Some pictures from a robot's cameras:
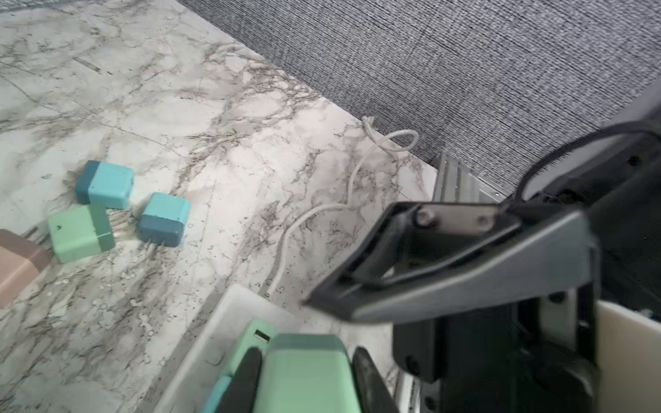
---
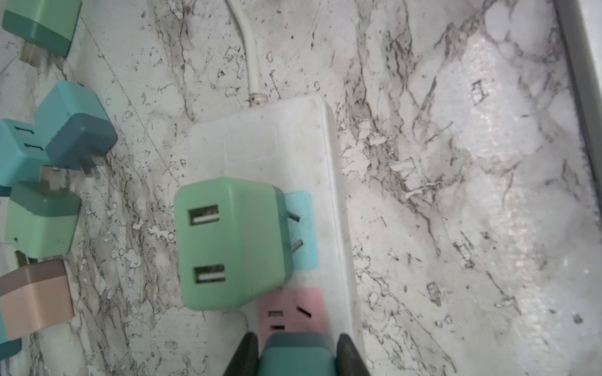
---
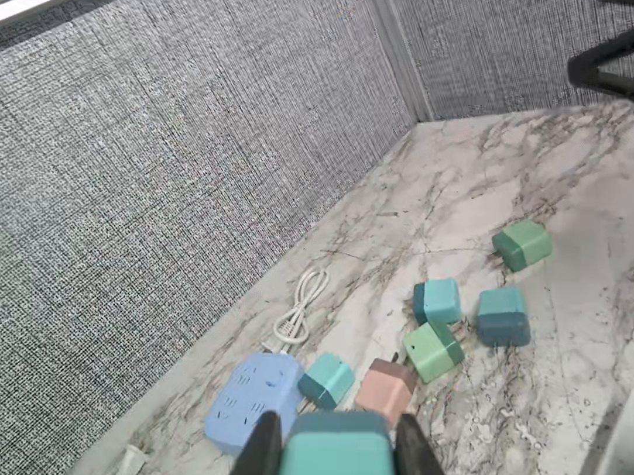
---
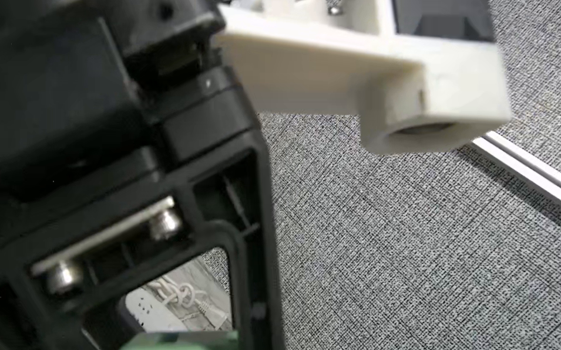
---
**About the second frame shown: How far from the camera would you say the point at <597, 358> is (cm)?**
The depth is 11.7 cm.

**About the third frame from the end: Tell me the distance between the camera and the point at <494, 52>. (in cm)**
It's 13.4 cm away.

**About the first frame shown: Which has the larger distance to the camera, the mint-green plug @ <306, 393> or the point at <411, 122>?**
The point at <411, 122>, I'd say.

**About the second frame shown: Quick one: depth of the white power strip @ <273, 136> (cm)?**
Maybe 13.2 cm.

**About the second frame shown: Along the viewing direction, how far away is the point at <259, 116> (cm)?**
Looks like 13.4 cm.

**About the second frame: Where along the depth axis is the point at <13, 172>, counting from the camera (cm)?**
It's about 20.1 cm away.

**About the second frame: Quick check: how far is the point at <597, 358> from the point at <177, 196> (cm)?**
I'd say 18.4 cm.

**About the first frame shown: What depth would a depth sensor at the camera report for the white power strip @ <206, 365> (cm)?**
23.7 cm or so.

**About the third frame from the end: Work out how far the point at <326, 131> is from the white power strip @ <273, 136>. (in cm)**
~2.6 cm

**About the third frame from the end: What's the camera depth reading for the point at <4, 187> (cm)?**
About 20.4 cm.

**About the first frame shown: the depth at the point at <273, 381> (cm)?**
Somewhere near 7.7 cm.

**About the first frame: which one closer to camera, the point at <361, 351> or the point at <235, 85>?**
Going with the point at <361, 351>.

